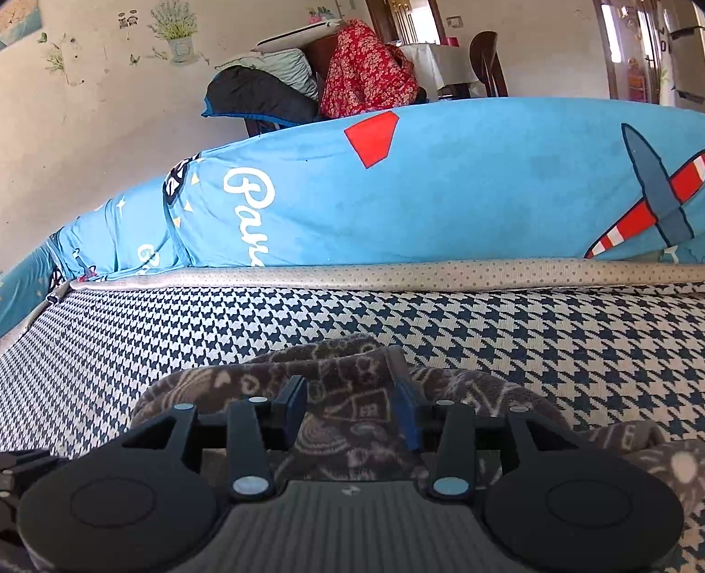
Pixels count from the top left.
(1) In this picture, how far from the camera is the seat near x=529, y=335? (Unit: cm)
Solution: 24.1 centimeters.
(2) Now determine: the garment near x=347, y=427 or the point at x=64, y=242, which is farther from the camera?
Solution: The point at x=64, y=242.
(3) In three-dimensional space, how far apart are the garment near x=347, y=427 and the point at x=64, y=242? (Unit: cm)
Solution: 105.2 centimeters.
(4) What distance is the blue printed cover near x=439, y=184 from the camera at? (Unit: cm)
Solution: 32.1 centimeters.
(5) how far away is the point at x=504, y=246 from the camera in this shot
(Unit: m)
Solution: 0.311 meters.
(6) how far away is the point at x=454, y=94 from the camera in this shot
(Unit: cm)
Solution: 168.7 centimeters.
